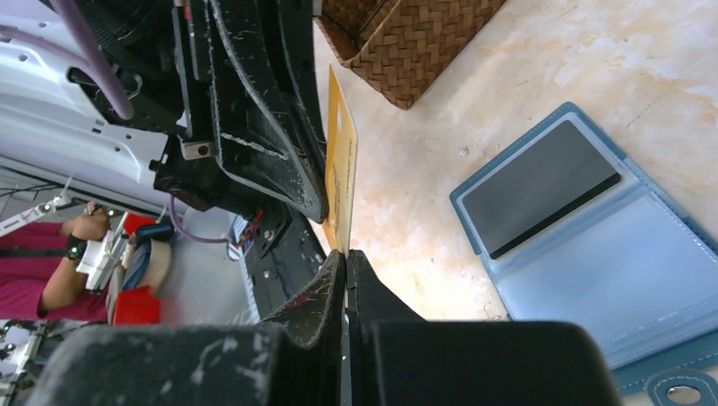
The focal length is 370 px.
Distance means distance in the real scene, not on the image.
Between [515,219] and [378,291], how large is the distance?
0.164m

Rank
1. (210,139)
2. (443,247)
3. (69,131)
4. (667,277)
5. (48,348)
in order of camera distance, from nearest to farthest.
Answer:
(667,277) → (210,139) → (443,247) → (69,131) → (48,348)

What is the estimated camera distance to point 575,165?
214 mm

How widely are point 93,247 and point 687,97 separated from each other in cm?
152.7

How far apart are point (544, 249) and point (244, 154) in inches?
7.15

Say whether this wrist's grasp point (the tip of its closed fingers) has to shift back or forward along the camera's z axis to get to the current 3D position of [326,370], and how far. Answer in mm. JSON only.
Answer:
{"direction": "back", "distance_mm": 101}

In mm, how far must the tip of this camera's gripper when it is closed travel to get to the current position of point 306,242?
273

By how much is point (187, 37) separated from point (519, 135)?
217 mm

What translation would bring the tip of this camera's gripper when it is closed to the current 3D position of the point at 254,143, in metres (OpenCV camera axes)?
(-0.052, -0.053, 0.045)

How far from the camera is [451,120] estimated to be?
0.312 m

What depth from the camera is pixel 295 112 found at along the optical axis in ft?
0.594

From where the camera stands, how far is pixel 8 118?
0.354m

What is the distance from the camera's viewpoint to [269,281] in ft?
1.434

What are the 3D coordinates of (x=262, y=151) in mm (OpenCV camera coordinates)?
(-53, -29, 199)

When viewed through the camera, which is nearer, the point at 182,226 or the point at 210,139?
the point at 210,139

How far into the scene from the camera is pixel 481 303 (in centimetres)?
23.9

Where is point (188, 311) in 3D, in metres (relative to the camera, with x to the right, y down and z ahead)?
(-0.282, 0.175, 0.601)

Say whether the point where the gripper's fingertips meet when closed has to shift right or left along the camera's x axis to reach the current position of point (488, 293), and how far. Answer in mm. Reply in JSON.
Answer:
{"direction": "right", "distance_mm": 88}

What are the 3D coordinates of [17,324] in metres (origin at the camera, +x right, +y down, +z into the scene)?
(-2.193, 0.762, 2.322)

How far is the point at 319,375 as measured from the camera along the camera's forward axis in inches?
1.94

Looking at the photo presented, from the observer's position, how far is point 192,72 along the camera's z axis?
195 mm

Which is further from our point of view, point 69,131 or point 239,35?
point 69,131

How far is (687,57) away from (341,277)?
22.7cm

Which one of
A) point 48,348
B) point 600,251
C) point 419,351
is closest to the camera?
point 419,351

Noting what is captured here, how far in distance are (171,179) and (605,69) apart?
1.373ft

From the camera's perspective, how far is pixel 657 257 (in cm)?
17.1
